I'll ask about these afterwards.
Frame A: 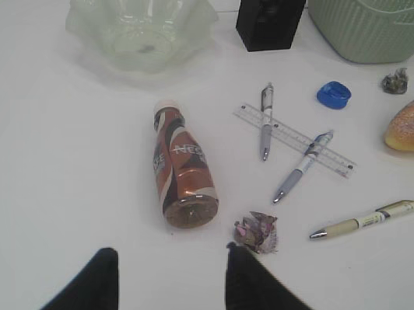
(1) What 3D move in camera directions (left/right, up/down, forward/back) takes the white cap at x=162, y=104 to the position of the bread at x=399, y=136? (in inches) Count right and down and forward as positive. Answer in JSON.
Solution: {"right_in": 11.1, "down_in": 1.6, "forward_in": -0.1}
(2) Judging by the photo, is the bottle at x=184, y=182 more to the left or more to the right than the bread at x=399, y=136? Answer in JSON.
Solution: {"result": "left"}
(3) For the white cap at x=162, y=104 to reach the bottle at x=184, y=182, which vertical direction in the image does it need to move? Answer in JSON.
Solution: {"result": "down"}
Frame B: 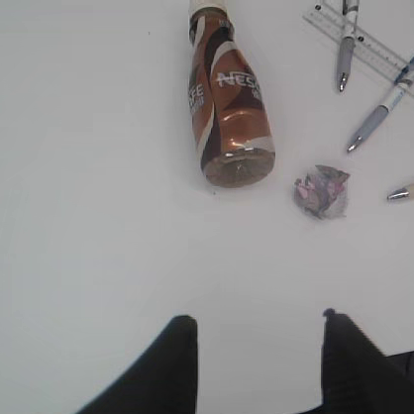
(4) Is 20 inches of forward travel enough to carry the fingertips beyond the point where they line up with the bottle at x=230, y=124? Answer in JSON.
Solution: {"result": true}
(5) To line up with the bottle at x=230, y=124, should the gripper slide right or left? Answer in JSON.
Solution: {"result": "left"}
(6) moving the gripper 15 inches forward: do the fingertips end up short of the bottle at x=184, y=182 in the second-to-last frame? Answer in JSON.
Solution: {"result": false}
